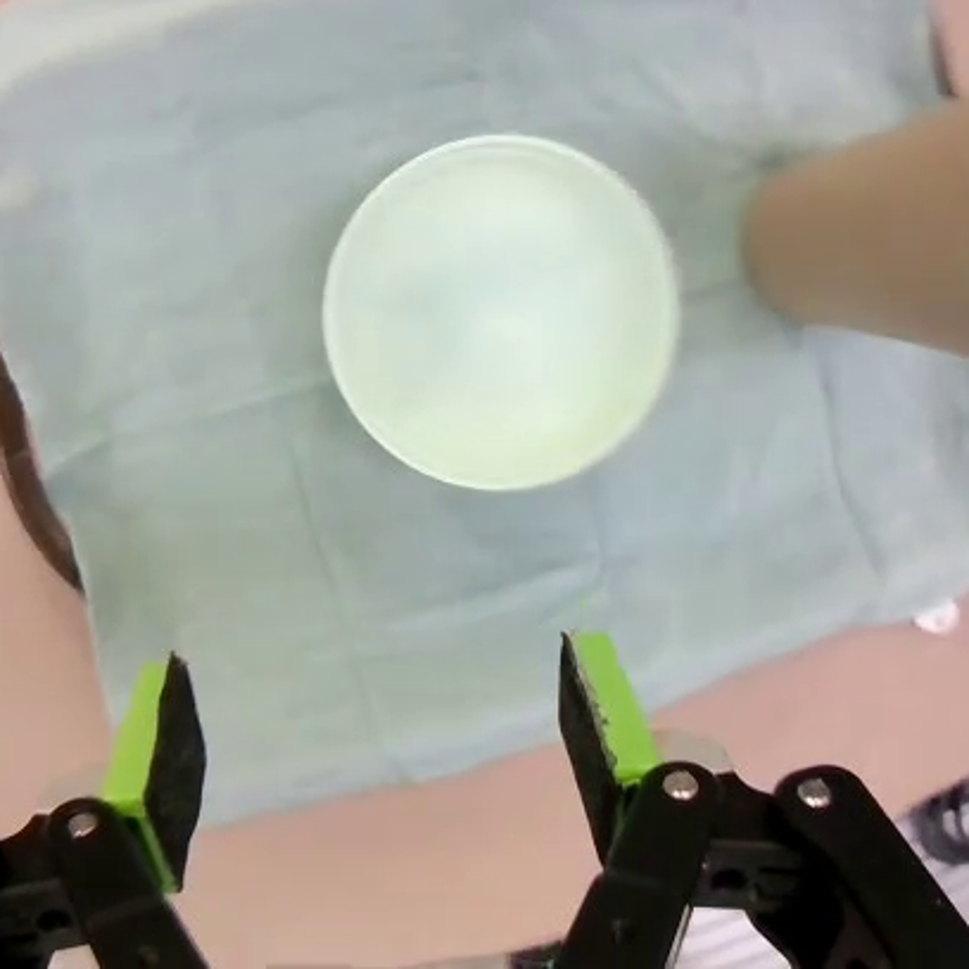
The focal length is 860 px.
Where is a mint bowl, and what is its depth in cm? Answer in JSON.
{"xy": [502, 312], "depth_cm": 30.2}
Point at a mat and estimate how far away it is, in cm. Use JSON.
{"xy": [134, 210], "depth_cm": 30.6}
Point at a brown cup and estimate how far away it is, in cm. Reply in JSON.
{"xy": [944, 224], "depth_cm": 18.5}
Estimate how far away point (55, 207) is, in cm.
29.8
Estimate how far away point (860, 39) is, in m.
0.310
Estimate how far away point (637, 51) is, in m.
0.309
